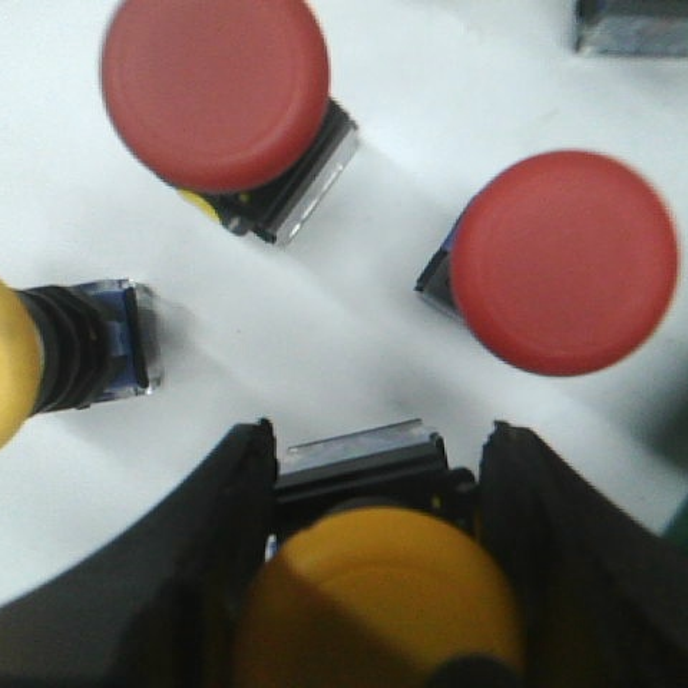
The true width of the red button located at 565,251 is 0.04 meters.
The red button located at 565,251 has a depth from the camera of 0.12 meters.
